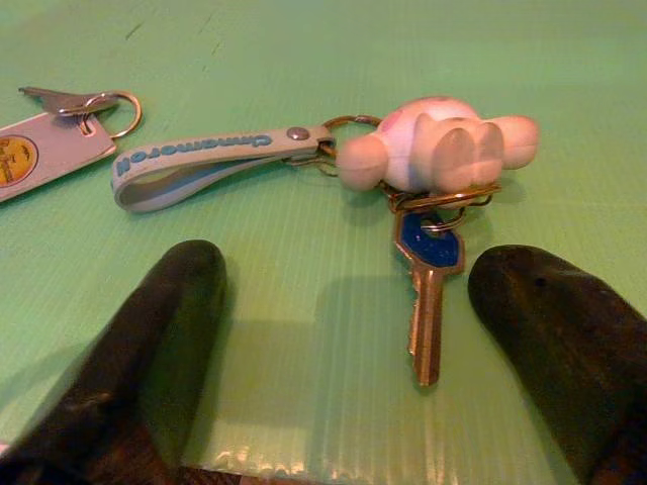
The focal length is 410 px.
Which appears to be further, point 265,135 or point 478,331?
point 265,135

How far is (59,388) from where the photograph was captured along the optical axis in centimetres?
7.0

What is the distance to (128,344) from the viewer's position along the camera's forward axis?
63 mm

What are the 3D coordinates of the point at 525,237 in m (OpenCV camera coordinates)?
(0.055, 0.000, 0.109)

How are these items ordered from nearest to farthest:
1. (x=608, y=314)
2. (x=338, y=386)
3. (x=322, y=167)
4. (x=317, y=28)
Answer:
1. (x=608, y=314)
2. (x=338, y=386)
3. (x=322, y=167)
4. (x=317, y=28)

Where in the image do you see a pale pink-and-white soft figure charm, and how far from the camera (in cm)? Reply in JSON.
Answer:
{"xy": [435, 152], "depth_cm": 9.5}

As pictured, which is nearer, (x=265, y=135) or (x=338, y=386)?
(x=338, y=386)

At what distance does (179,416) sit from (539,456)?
66 mm

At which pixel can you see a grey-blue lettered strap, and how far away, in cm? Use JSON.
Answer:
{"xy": [202, 156], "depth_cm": 11.6}

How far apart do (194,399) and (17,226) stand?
8.2cm

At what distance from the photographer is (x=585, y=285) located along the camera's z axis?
0.073 m

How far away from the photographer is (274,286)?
0.105 m

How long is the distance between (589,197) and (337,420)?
0.316ft

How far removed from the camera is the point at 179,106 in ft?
0.502

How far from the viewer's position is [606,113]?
0.138 metres

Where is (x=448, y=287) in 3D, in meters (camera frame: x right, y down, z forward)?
(0.031, 0.013, 0.101)

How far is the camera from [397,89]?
152 millimetres

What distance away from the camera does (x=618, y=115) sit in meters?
0.137

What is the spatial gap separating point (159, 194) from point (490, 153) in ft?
0.298
